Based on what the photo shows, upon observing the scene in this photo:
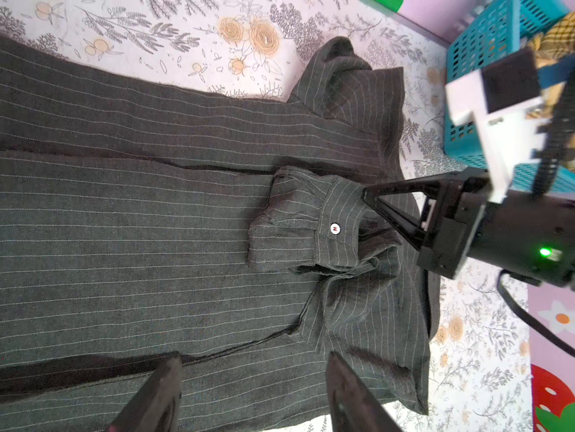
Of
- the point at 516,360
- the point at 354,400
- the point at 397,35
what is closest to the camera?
the point at 354,400

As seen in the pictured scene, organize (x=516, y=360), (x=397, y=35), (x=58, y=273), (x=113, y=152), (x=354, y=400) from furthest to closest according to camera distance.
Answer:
(x=516, y=360) → (x=397, y=35) → (x=113, y=152) → (x=58, y=273) → (x=354, y=400)

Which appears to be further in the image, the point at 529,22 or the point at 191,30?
the point at 529,22

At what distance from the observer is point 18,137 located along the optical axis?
177 millimetres

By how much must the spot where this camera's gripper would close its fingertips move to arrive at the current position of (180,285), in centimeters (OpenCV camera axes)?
(-9.4, 1.1, 13.8)

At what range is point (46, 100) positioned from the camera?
190 millimetres

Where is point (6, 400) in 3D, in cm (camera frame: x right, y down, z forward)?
(-21.8, 13.4, 15.4)

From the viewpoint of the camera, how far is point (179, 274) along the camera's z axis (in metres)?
0.229

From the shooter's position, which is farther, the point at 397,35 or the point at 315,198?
the point at 397,35

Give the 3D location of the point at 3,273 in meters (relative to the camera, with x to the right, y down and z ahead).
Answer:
(-0.226, 0.042, 0.162)

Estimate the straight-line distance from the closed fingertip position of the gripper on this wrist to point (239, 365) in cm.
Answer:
19.0

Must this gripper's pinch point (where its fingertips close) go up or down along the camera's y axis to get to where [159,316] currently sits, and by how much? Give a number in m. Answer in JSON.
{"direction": "down", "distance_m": 0.036}

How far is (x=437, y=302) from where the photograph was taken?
1.317ft

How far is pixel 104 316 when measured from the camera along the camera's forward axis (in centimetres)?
19.5

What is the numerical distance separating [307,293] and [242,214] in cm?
12.3

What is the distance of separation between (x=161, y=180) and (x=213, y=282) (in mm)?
110

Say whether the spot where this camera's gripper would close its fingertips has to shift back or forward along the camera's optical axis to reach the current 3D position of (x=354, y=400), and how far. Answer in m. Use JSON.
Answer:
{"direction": "back", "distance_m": 0.019}

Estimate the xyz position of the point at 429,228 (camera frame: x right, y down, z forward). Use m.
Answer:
(0.108, 0.010, 0.204)

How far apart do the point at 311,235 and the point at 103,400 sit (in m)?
0.234

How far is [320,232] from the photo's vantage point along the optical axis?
0.252m

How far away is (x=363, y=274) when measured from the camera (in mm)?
307

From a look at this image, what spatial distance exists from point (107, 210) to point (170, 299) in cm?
9.8

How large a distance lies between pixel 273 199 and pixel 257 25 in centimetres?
20.6

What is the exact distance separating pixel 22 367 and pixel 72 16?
0.948ft

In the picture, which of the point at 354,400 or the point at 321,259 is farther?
the point at 321,259

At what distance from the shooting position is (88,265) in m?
0.193

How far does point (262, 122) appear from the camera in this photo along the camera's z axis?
0.952ft
